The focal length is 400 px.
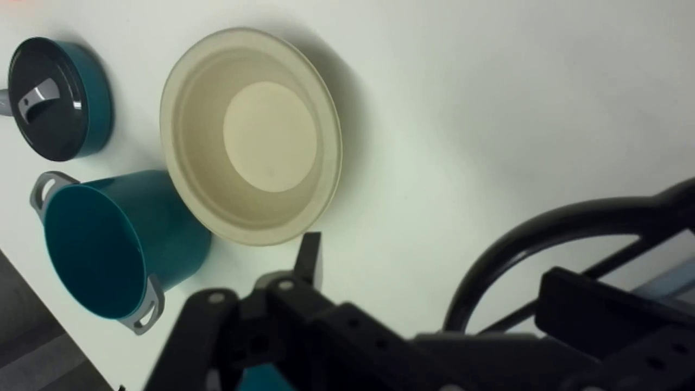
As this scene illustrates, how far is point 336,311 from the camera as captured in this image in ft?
0.315

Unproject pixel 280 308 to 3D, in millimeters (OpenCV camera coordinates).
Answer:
(-18, 30, 106)

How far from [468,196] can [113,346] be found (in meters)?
0.451

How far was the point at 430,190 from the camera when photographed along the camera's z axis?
282 mm

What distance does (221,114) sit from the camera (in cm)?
32.7

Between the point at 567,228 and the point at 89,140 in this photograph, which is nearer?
the point at 567,228

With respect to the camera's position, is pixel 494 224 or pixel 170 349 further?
pixel 494 224

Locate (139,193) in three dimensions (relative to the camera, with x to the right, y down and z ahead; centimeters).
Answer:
(-16.6, -0.2, 31.7)

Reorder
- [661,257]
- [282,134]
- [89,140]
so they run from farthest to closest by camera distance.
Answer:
[89,140]
[282,134]
[661,257]

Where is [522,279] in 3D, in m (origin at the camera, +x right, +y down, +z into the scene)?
(0.119, 0.058, 0.274)

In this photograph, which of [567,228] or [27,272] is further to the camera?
[27,272]

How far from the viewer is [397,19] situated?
0.264 m

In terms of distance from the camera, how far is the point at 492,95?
0.253 metres

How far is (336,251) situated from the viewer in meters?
0.323

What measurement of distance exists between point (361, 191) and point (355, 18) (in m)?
0.123

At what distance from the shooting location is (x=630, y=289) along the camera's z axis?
11.3cm

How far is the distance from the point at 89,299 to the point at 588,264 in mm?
389

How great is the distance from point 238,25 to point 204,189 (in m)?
0.131

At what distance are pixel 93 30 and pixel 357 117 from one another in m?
0.272

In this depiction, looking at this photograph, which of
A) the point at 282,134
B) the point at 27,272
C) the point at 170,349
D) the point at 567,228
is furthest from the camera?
the point at 27,272

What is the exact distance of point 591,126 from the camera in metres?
0.237

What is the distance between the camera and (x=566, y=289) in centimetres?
13.6

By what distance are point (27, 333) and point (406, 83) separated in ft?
2.551
